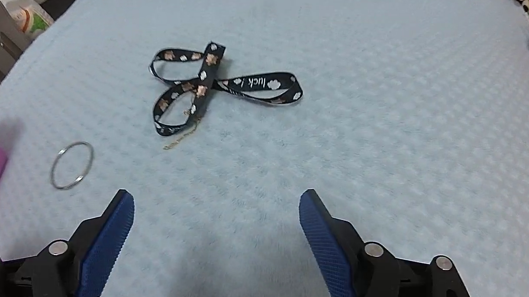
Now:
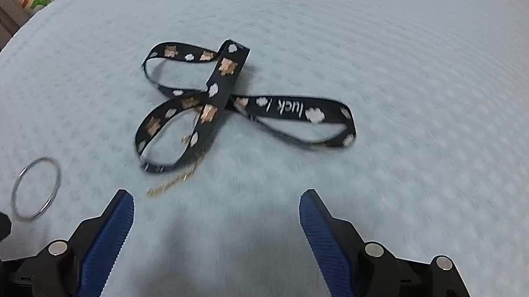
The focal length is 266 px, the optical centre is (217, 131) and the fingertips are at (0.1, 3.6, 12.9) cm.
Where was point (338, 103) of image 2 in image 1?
[289, 74]
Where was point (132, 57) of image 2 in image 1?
[138, 64]
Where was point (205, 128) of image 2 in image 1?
[200, 100]
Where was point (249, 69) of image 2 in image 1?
[227, 61]
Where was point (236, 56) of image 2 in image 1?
[216, 52]
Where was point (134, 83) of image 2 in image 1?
[144, 81]
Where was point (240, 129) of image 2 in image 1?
[224, 99]
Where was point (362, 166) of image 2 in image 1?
[308, 113]
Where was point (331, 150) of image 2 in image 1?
[285, 104]
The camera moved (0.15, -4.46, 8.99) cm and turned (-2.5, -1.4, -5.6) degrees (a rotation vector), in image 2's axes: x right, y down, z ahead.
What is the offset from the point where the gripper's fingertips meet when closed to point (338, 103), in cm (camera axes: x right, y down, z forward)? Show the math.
Same point in image 1: (289, 74)
Lens distortion: too large to triangulate
Depth by eye: about 17.5 cm
Right of the camera: about 8.6 cm
Down from the camera: about -2.0 cm
From the fingertips = (right, down, depth) - fingertips = (8.6, -2.0, 17.5) - (0.1, 3.6, 12.9) = (8.5, -5.6, 4.6) cm
Is that point where the fingertips would close? no
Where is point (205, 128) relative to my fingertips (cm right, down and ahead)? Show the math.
Same point in image 1: (200, 100)
Lens distortion: small
Without the rotation = (200, 100) rotated by (2.5, 1.4, 5.6) degrees = (210, 87)
Parallax in y = 87 - 128 = -41 px
Pixels from centre = 87 - 131 = -44 px
Depth = (focal length * move down - pixels from centre * move ahead) / parallax = (266 * (-4.46) - (-44) * 8.99) / (-41) = (-1186.36 - (-395.56)) / (-41) = -790.8 / (-41) = 19.3 cm
Right of the camera = (x - centre x) * depth / focal length = (205 - 217) * 19.3 / 266 = -0.9 cm
Down from the camera = (y - centre y) * depth / focal length = (128 - 131) * 19.3 / 266 = -0.2 cm
From the fingertips = (right, down, depth) - fingertips = (-0.9, -0.2, 19.3) - (0.1, 3.6, 12.9) = (-1.0, -3.8, 6.4) cm
Is that point where the fingertips would close? no
